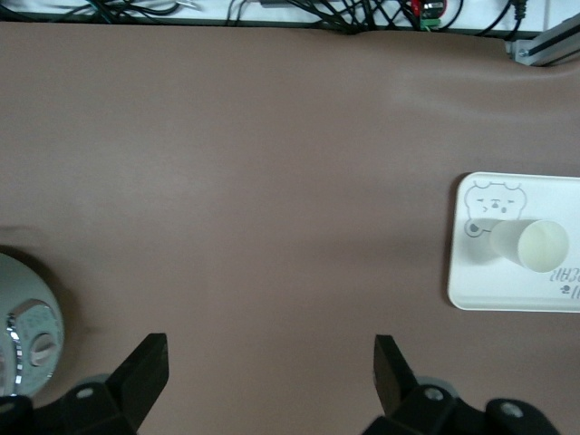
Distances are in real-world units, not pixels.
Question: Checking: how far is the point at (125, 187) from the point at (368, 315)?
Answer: 42.6 cm

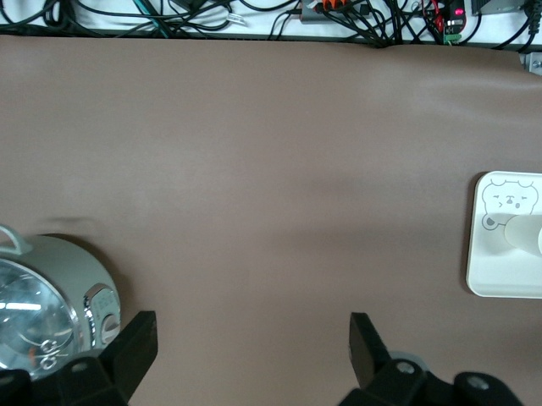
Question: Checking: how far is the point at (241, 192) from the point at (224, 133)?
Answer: 10.2 cm

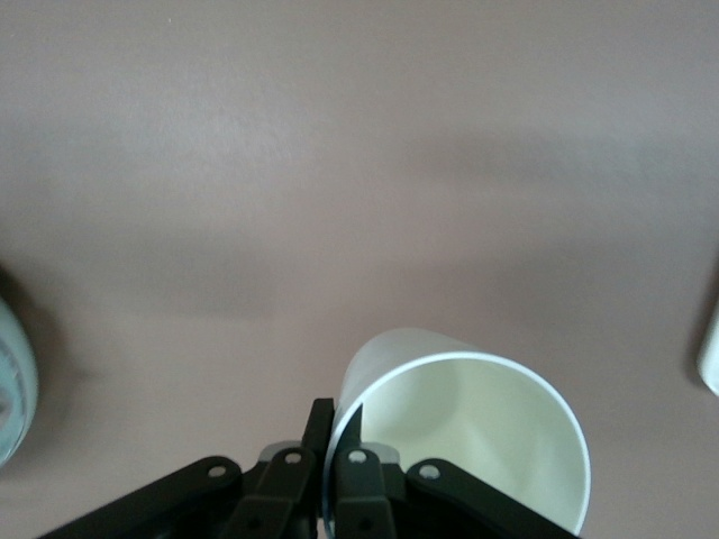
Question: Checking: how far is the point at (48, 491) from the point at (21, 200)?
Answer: 30.2 cm

